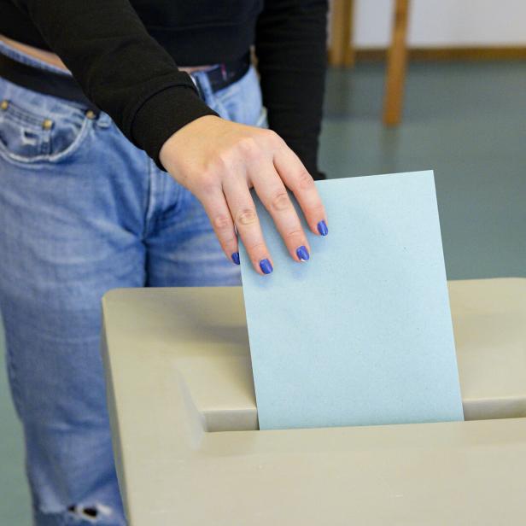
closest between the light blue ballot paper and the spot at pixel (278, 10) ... The light blue ballot paper.
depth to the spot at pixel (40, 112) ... 133.3 centimeters.
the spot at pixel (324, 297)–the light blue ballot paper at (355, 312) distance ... 2.7 centimeters.
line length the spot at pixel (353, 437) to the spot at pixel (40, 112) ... 51.5 centimeters.
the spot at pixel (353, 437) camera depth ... 101.0 centimeters.
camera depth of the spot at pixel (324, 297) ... 105.6 centimeters.
